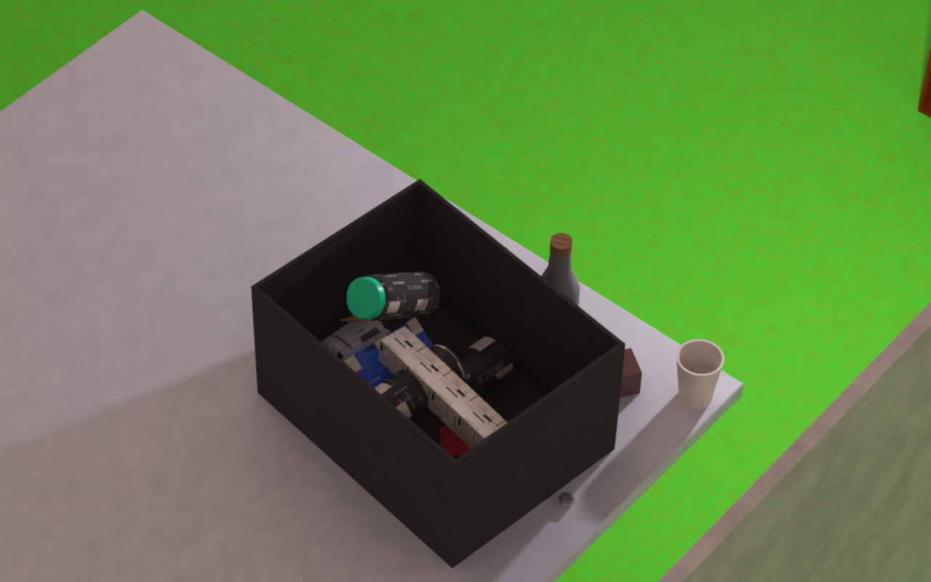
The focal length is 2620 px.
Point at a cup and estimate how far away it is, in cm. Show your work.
Location: (698, 372)
Opposite edges: (700, 339), (700, 409)
Apparent size = 409 − 339 = 70 px
Physical size ≈ 9.7 cm
Distance from the camera = focal length × physical size / apparent size = 2620 × 9.7 / 70 = 363.1 cm
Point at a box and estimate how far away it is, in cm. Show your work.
Location: (441, 387)
Opposite edges: (427, 398), (453, 371)
Apparent size = √((453 − 427)² + (398 − 371)²) = 37 px
Physical size ≈ 4.8 cm
Distance from the camera = focal length × physical size / apparent size = 2620 × 4.8 / 37 = 339.9 cm
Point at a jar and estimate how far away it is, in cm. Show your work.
Location: (393, 296)
Opposite edges: (391, 274), (395, 318)
Apparent size = √((395 − 391)² + (318 − 274)²) = 44 px
Physical size ≈ 5.8 cm
Distance from the camera = focal length × physical size / apparent size = 2620 × 5.8 / 44 = 345.4 cm
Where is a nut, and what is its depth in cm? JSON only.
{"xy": [567, 497], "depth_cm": 350.4}
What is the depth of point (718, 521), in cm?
281.7
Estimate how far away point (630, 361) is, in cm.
361.4
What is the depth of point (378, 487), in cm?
347.4
